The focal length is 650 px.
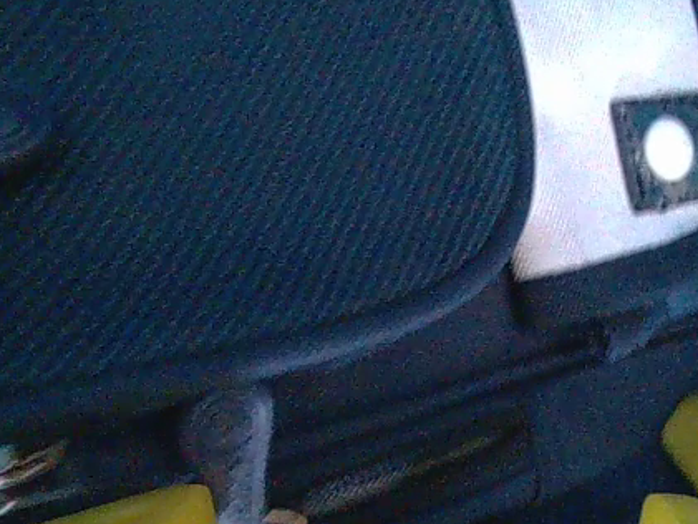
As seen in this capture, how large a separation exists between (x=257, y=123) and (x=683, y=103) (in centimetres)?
9.6

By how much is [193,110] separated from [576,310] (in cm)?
7.9

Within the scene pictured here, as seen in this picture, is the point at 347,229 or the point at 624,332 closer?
the point at 347,229

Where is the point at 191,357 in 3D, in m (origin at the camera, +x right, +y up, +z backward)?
(-0.023, -0.014, -0.096)

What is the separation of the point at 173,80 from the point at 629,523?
13.4cm

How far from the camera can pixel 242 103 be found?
0.345ft

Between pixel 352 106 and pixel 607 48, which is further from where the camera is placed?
pixel 607 48

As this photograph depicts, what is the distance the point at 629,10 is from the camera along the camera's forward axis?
0.14 m

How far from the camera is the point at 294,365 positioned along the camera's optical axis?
0.326 ft

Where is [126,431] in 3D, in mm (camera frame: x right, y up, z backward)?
(-33, -25, -99)

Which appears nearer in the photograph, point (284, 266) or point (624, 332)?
point (284, 266)

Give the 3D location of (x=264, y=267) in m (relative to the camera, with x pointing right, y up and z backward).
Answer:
(-0.013, -0.001, -0.101)

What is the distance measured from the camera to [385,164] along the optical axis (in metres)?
0.11

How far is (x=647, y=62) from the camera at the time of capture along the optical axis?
0.14m

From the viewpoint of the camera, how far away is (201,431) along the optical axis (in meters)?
0.10

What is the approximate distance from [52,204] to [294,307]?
3.7cm

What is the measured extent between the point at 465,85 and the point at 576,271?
0.04 meters

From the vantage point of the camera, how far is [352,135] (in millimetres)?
108

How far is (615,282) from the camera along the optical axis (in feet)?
0.42

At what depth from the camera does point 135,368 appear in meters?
0.09
